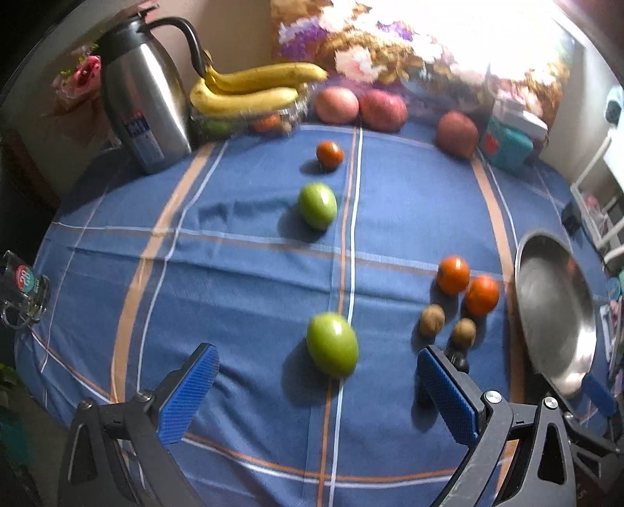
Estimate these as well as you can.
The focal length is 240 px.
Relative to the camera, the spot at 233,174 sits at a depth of 28.4 cm.
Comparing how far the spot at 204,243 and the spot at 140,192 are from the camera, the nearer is the spot at 204,243.
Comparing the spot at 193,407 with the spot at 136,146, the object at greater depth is the spot at 136,146.
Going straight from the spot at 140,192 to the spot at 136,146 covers 7.5 cm.
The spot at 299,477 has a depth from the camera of 14.6 cm.
